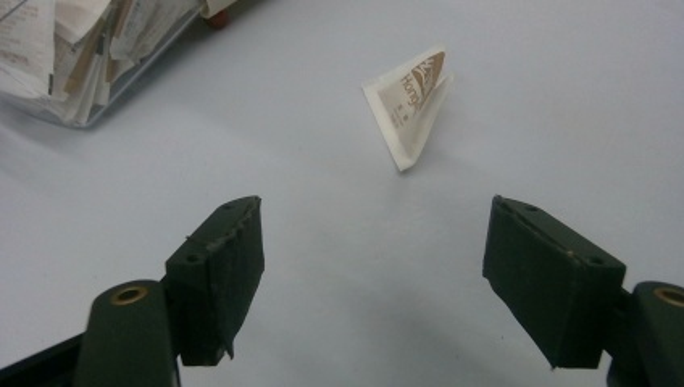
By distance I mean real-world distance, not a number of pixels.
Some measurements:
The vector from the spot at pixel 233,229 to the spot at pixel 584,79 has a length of 9 in.
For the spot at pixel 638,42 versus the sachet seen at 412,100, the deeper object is the spot at pixel 638,42.
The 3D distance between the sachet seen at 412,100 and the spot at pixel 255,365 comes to 5 in.
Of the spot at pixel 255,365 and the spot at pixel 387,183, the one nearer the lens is the spot at pixel 255,365.
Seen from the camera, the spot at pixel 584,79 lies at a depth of 8 in.
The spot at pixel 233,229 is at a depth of 3 in.
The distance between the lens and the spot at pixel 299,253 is 6 in.
